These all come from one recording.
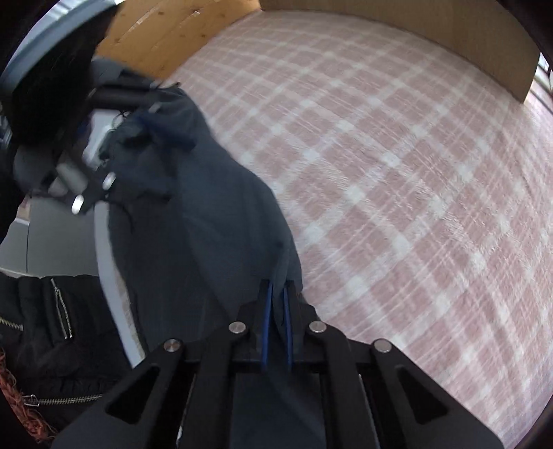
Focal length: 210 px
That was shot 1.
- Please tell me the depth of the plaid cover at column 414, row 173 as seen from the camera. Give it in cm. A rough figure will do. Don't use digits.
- Fourteen centimetres.
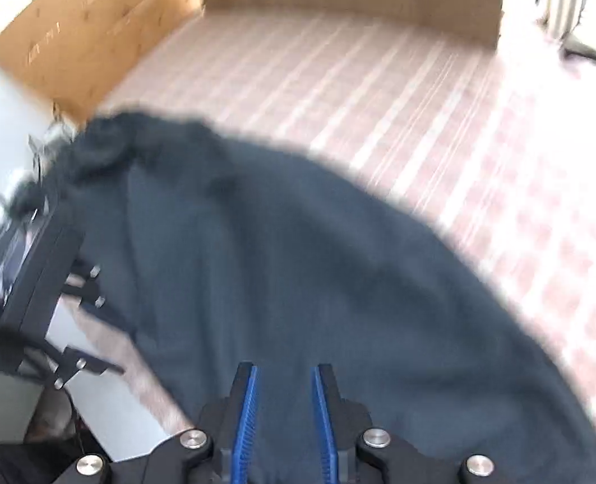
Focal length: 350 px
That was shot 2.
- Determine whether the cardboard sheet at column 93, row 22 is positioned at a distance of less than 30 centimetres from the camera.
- Nope.
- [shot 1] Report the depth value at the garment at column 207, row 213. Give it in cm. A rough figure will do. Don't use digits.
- Eighteen centimetres.
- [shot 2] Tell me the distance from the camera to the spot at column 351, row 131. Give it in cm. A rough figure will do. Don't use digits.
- Thirty-nine centimetres.
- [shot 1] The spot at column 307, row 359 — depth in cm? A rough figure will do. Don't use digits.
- Six centimetres.
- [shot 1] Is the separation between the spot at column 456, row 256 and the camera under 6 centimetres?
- Nope.
